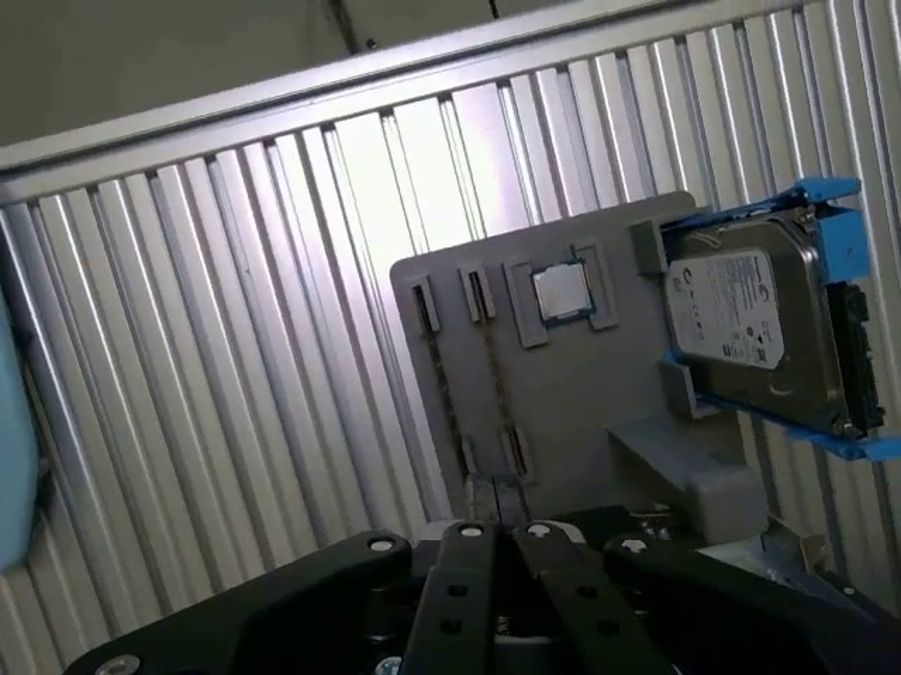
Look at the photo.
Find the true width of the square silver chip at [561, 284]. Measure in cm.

about 3.2cm

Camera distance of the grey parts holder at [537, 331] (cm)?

about 35.7cm

